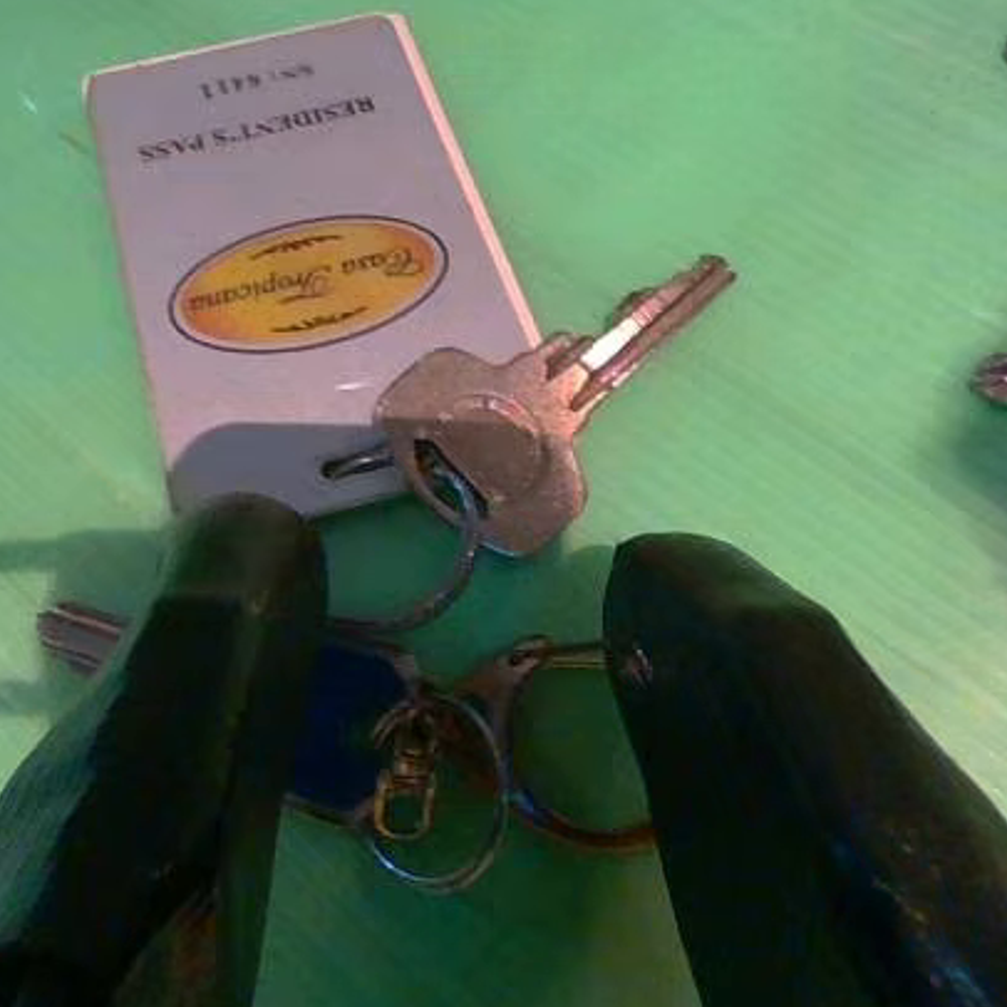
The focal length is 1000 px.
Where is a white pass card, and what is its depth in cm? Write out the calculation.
Position in the image: (286, 251)
Opposite edges: (132, 309), (490, 230)
Span in the image = √((490 − 132)² + (309 − 230)²) = 367 px
True span ≈ 4.9 cm
Depth = focal length × true span / span in the image = 1000 × 4.9 / 367 = 13.4 cm
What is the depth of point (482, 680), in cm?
10.9
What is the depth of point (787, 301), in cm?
12.8
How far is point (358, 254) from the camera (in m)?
0.13
